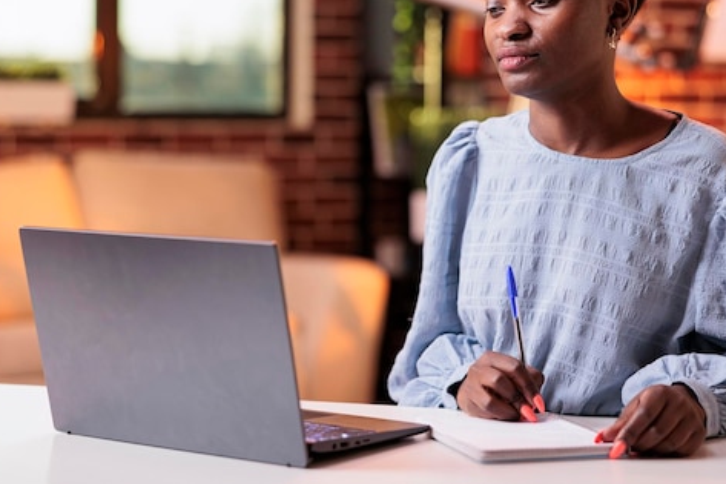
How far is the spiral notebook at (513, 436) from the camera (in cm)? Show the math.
Edge pixels: (432, 437), (610, 443)
Actual span ≈ 18.0 cm
Span in pixels = √((610 - 432)² + (443 - 437)²) = 178 px
Focal length ≈ 1550 px
Distance from the camera = focal length · actual span / span in pixels = 1550 · 18.0 / 178 = 156.7 cm
